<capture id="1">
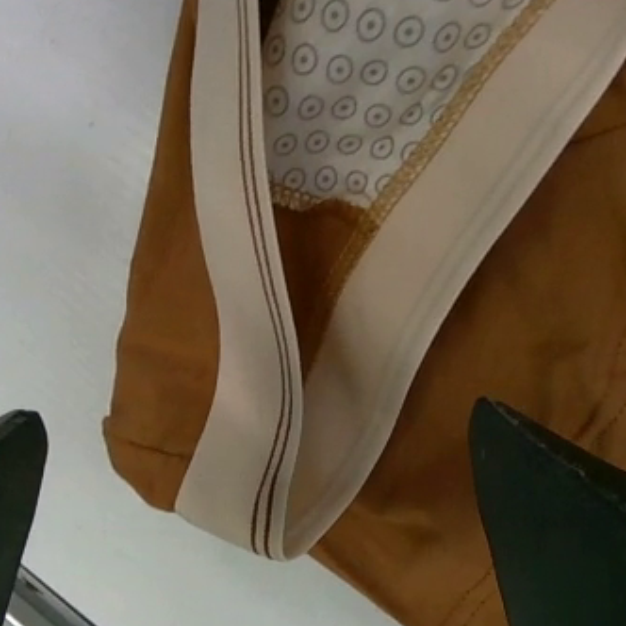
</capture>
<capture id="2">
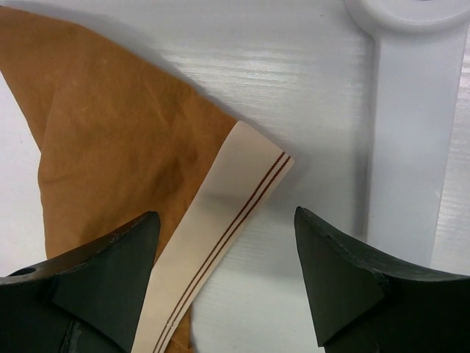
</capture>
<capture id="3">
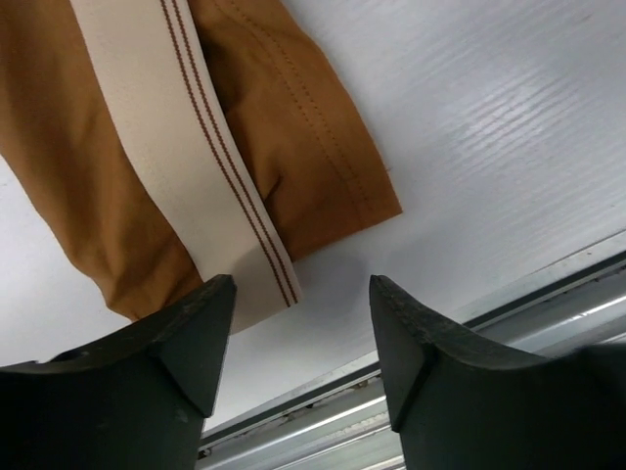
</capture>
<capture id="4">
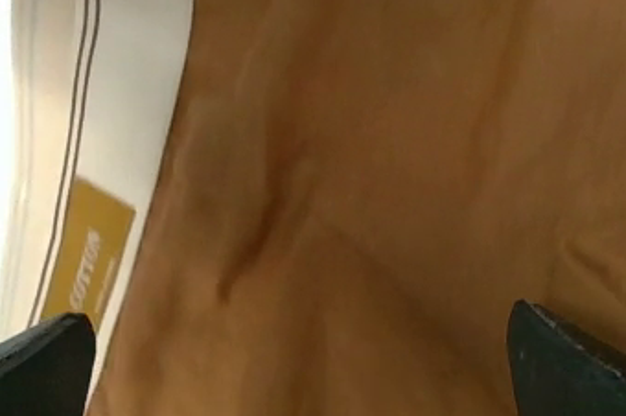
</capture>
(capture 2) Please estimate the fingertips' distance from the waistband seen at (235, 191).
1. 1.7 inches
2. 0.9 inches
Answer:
2. 0.9 inches
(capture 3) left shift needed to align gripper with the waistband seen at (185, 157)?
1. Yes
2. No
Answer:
1. Yes
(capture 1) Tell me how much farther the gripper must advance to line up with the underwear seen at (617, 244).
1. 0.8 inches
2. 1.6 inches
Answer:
2. 1.6 inches
